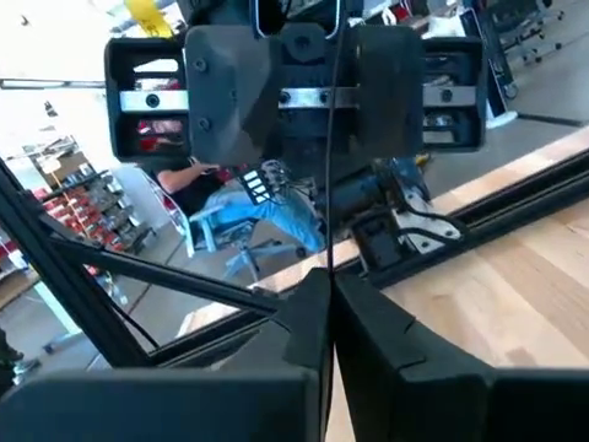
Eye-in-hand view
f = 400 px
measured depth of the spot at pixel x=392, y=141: 0.169 m
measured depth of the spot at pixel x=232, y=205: 2.279 m
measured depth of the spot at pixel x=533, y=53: 3.845 m
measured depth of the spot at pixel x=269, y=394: 0.035 m
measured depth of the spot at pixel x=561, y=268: 0.358 m
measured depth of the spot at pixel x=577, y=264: 0.353 m
